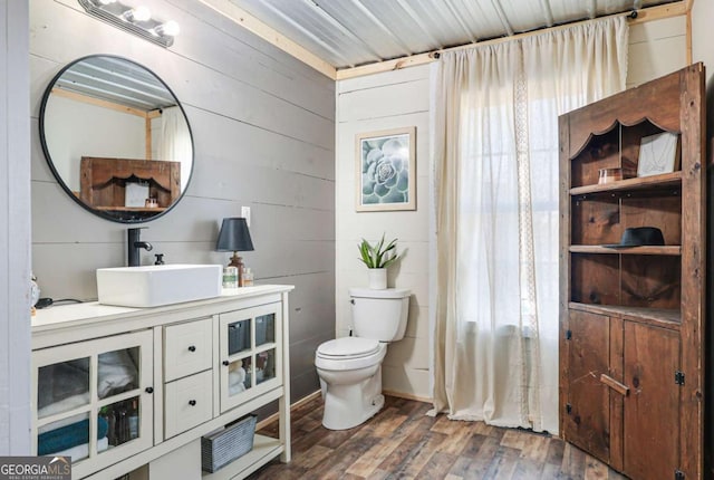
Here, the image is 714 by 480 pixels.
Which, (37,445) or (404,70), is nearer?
(37,445)

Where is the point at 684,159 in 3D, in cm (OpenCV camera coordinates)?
(138, -34, 186)

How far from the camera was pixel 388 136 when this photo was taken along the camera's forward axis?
3244mm

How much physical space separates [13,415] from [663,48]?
10.4 feet

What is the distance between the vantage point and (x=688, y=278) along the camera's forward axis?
1.82 metres

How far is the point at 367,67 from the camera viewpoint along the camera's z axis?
330 cm

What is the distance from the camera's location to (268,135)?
9.07 feet

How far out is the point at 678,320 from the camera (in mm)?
1917

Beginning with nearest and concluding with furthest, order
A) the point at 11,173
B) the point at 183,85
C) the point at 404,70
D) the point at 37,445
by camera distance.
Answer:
the point at 11,173 < the point at 37,445 < the point at 183,85 < the point at 404,70

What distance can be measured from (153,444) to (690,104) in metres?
2.51

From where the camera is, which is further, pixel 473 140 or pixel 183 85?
pixel 473 140

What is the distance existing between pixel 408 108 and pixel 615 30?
131cm

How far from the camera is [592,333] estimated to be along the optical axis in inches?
91.4

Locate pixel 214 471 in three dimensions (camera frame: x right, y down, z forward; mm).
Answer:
(-650, 1058, 2016)

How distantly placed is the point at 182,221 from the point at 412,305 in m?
1.69

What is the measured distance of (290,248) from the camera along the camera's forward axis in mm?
2945

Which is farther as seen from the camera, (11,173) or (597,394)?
(597,394)

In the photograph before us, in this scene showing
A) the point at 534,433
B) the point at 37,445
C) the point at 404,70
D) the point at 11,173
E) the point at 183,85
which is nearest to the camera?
the point at 11,173

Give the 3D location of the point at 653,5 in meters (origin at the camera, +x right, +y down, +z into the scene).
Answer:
(1.64, -1.30, 2.45)

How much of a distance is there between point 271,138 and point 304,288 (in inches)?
40.7

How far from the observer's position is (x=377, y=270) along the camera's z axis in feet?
10.2

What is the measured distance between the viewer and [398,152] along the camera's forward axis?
127 inches

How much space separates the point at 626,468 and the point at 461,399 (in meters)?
0.98
